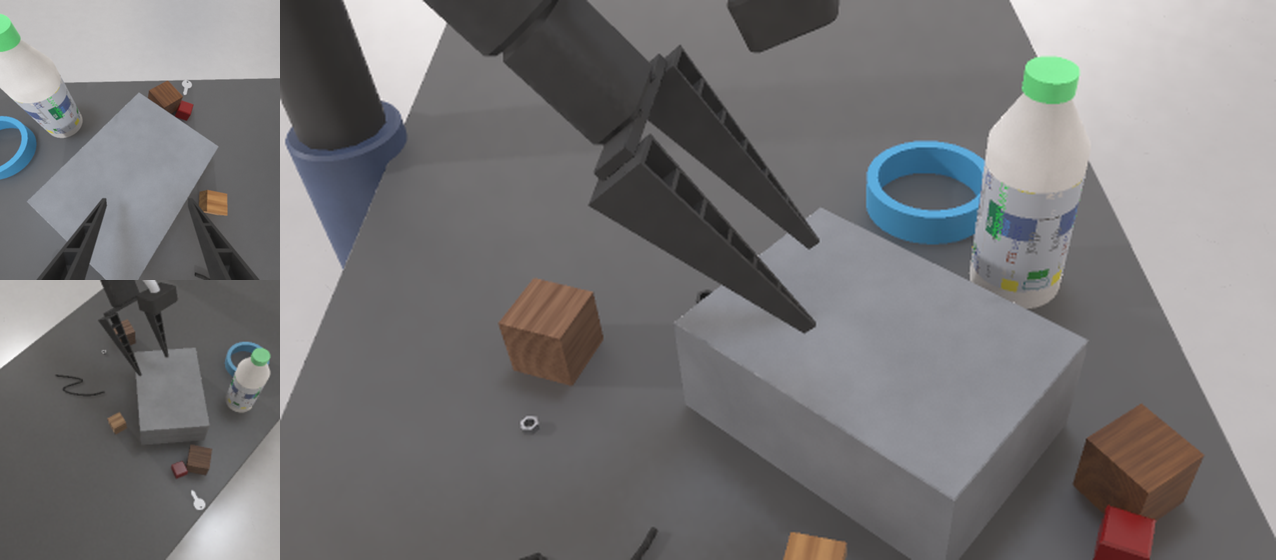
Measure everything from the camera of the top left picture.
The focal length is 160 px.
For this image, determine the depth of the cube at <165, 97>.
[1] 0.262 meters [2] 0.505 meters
1
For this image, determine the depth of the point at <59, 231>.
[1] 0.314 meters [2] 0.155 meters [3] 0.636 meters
2
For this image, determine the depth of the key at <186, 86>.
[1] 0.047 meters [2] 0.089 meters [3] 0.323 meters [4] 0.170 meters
3
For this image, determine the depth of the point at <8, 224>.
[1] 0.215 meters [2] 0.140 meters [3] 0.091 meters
1
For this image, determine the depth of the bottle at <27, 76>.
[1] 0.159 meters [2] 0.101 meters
1
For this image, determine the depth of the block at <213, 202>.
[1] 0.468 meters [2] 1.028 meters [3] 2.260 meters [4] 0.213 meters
4
